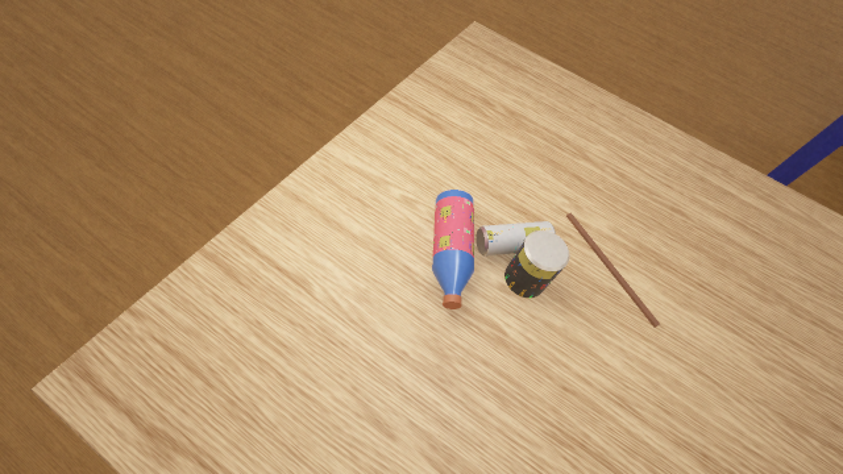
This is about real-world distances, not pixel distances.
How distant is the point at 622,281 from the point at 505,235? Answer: 23.8 centimetres
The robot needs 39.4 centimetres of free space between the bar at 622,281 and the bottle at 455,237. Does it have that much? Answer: no
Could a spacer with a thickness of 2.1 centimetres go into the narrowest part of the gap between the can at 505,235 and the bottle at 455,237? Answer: no
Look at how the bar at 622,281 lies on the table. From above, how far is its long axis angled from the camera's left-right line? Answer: 62°
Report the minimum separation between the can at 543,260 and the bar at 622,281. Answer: 12.4 centimetres
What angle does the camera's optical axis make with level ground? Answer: 57°
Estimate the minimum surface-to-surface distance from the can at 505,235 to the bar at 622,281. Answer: 7.4 centimetres
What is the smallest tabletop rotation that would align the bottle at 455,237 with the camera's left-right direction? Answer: 87°
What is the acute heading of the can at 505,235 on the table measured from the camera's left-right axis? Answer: 10°
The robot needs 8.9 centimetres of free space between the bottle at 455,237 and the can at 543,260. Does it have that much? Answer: no
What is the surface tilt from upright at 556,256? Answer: 90°
